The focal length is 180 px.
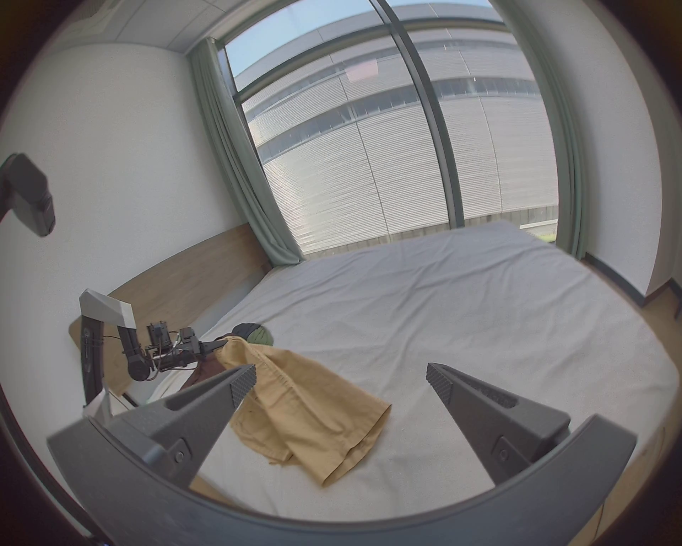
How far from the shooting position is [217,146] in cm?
115.4

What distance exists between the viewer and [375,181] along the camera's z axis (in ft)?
4.150

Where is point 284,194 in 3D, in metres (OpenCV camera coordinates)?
(-0.461, -0.648, 1.423)

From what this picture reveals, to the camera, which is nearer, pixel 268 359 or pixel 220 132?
pixel 268 359

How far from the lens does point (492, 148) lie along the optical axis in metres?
0.869

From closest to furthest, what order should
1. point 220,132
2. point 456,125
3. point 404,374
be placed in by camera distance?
point 404,374 → point 456,125 → point 220,132

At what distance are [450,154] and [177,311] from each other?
1.926m

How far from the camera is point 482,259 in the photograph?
713mm

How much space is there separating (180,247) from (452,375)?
140.2cm

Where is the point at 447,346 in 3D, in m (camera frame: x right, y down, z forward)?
(0.283, 0.194, 0.428)

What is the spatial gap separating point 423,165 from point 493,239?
71.5 centimetres

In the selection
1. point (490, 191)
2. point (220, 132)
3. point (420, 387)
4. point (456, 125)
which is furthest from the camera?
point (220, 132)

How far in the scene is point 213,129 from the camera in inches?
43.02

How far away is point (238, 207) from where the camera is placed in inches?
56.33

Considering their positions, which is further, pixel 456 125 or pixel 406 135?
pixel 406 135

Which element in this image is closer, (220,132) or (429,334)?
(429,334)

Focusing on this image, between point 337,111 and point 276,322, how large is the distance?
146.2 cm

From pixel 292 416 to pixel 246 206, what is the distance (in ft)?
4.863

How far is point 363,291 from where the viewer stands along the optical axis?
2.704 feet

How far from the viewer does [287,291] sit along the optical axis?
108.6cm

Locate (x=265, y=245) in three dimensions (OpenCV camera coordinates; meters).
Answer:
(-0.624, -0.225, 1.474)

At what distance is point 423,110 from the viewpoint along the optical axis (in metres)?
0.971

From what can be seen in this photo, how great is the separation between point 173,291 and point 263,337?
2.183 feet
